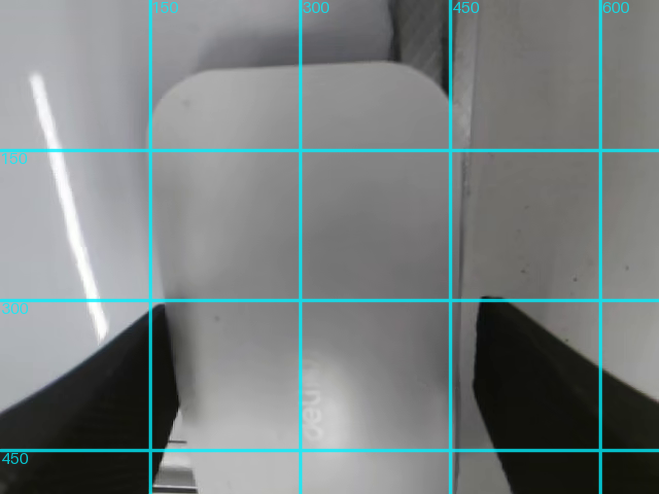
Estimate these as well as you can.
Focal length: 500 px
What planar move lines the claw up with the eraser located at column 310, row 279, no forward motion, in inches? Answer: left: 0.1 inches, then up: 0.8 inches
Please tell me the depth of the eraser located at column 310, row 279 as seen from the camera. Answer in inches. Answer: ~4.1 inches
